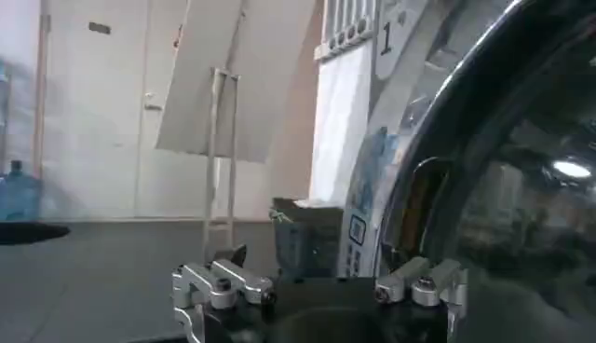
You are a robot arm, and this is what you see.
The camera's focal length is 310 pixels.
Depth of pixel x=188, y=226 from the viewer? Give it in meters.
3.008
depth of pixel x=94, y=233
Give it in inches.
99.7
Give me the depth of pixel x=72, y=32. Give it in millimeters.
2798
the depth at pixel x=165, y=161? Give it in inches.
124.9
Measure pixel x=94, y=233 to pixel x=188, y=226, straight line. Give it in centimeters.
77.5
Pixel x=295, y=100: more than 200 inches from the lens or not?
no
